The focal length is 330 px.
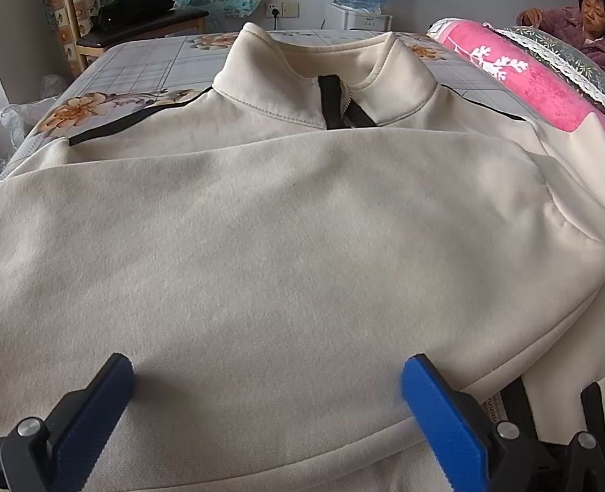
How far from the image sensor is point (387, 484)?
0.279ft

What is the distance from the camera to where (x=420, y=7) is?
1.424m

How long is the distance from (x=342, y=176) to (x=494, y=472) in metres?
0.141

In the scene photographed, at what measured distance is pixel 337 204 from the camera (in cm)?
15.5

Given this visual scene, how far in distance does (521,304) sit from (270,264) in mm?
116

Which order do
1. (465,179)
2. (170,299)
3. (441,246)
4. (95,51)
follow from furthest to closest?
(95,51)
(465,179)
(441,246)
(170,299)

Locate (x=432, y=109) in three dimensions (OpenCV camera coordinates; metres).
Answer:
(0.108, -0.111, 0.239)

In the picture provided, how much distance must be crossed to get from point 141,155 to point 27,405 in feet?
0.549

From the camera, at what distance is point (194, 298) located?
0.116m

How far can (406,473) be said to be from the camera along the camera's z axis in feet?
0.286

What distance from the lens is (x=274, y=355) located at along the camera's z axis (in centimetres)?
10.3

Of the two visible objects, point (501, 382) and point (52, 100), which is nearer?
point (501, 382)

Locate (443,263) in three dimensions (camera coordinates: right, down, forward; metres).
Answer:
(0.064, 0.007, 0.140)

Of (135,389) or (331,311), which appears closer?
(135,389)

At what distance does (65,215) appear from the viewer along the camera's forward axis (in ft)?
0.435

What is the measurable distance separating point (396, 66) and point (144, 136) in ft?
0.683

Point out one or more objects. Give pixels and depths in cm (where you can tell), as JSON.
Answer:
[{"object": "person", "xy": [595, 31]}, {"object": "wooden chair", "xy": [148, 25], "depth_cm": 79.0}, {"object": "large cream jacket", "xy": [263, 251], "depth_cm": 13.4}]

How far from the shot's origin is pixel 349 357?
0.351 ft
